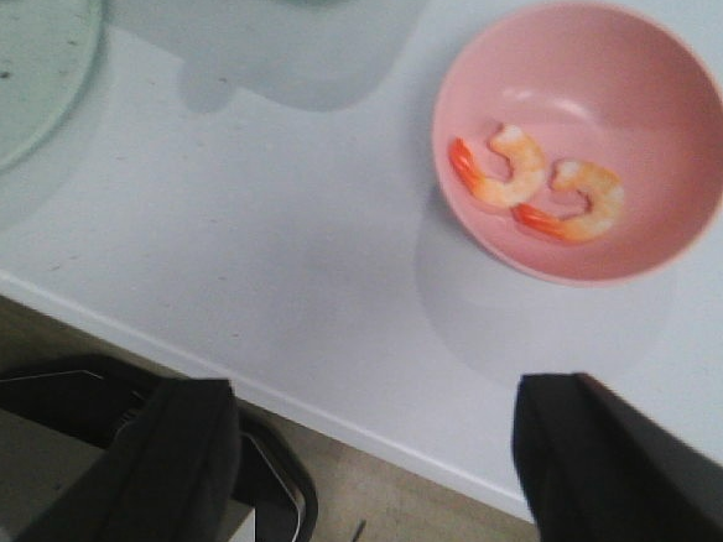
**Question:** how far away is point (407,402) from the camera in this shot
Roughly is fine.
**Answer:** 30 cm

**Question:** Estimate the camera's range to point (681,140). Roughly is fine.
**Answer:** 29 cm

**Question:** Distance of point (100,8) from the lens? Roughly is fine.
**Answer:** 32 cm

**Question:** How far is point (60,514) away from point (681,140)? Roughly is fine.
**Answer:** 30 cm

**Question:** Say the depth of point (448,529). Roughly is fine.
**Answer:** 107 cm

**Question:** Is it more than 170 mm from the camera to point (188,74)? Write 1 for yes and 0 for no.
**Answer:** 1

